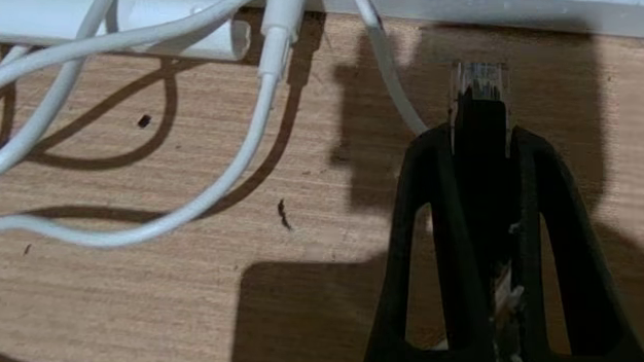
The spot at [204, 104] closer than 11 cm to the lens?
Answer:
Nope.
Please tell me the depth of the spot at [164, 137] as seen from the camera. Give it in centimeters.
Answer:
Around 17.1 cm.
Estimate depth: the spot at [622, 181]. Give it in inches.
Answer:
Around 5.8 in.
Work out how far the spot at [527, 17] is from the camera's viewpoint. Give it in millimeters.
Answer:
Around 156 mm.
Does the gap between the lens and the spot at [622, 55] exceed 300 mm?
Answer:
Nope.
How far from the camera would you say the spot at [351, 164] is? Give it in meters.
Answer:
Around 0.159 m.
